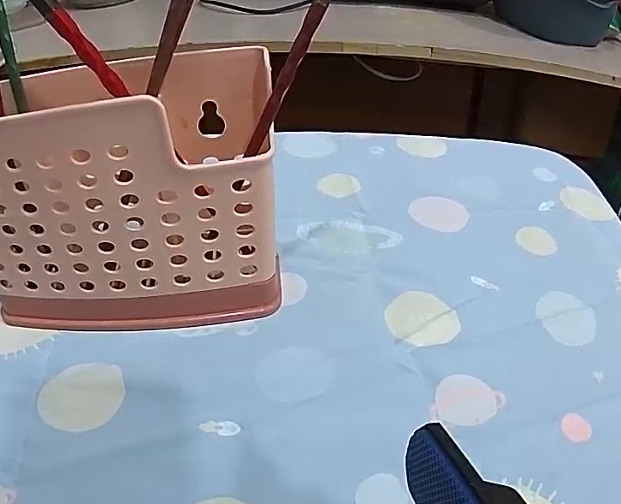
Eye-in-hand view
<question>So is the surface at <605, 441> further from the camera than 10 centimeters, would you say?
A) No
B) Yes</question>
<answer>B</answer>
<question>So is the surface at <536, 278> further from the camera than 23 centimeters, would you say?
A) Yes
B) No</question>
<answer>A</answer>
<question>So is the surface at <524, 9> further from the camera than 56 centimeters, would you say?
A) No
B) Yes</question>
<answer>B</answer>
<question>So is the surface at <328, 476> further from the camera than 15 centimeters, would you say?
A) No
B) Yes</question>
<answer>B</answer>
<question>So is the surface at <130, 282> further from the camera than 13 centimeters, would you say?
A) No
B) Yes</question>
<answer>B</answer>
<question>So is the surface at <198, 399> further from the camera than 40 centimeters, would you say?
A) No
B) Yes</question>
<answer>A</answer>
